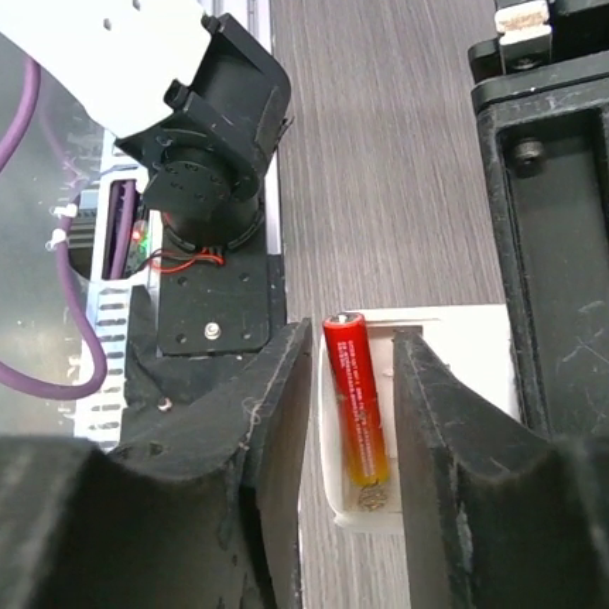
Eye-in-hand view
<question>How much lateral travel brings the tool tip in line with the reddish-orange battery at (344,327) in centimetres?</question>
<answer>left: 0.1 cm</answer>
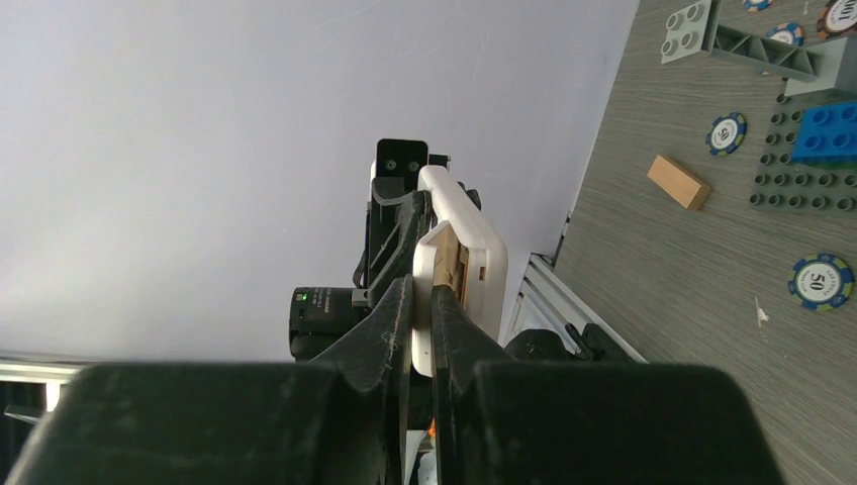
<question>How much lateral travel brings the tool tip in line with the blue brick in centimetres?</question>
<answer>right: 24.7 cm</answer>
